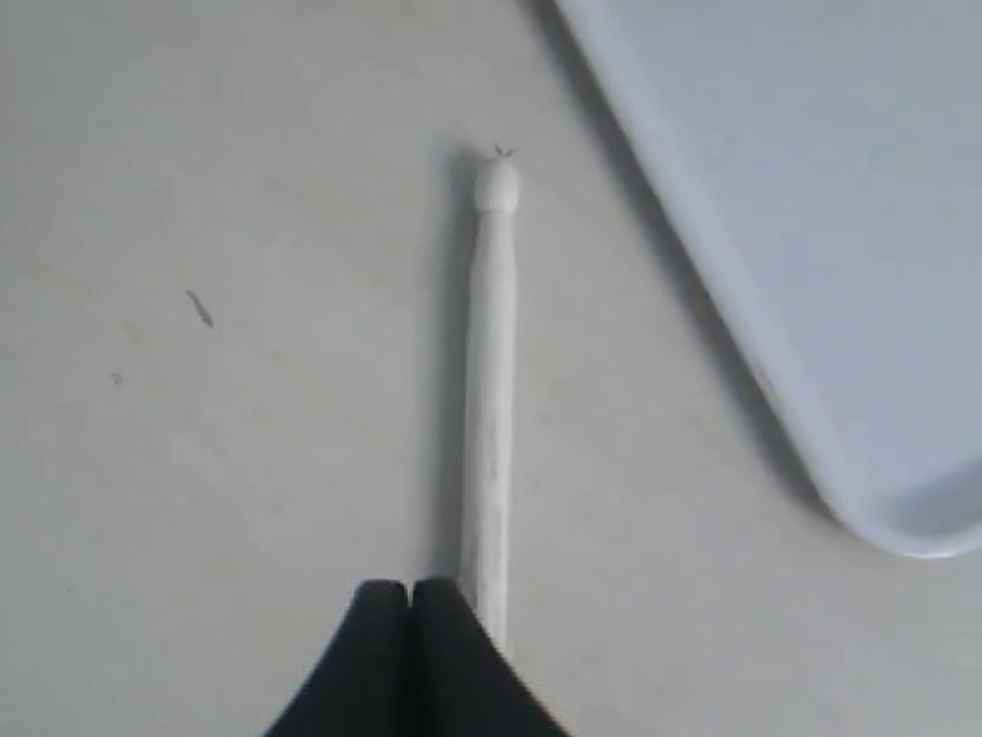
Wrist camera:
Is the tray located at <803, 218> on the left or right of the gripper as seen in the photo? right
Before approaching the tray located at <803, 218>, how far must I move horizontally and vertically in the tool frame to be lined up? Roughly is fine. right by 5 inches, up by 1 inch
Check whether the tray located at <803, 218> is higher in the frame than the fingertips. yes
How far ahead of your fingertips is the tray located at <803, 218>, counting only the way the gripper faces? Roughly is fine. about 8 inches
